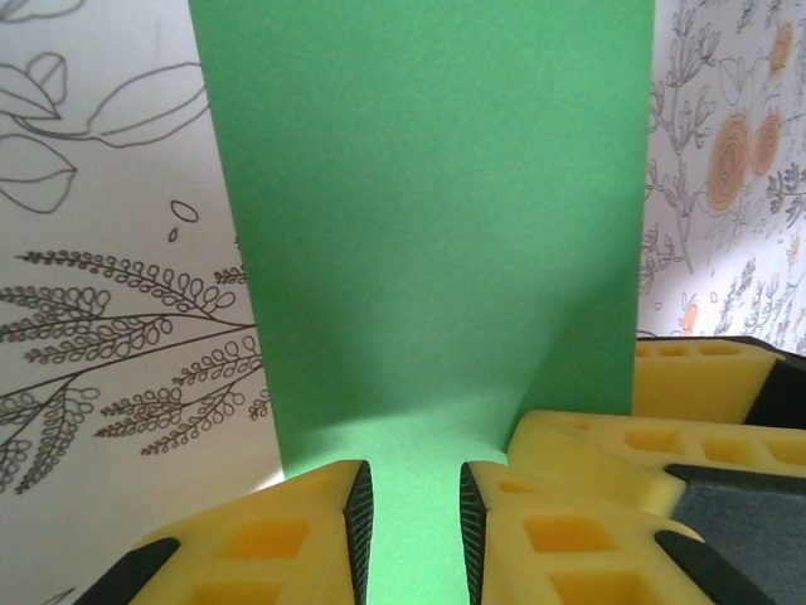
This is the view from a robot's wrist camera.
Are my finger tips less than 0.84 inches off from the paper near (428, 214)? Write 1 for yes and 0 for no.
0

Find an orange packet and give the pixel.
This image doesn't seem to have an orange packet in it.

